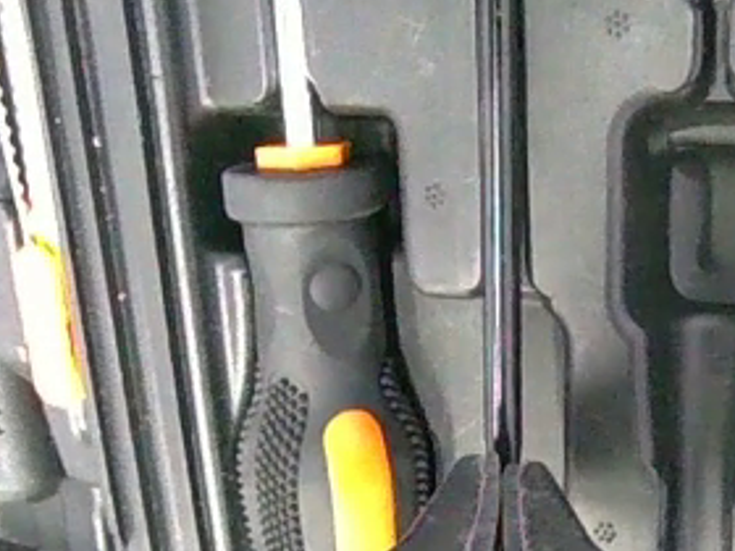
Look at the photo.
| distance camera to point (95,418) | 189 mm |
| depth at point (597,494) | 150 mm |
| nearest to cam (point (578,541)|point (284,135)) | point (578,541) |
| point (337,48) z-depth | 156 mm |
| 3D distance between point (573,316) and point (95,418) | 90 mm |
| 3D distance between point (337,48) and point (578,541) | 84 mm |
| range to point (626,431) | 146 mm |
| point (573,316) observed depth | 147 mm |
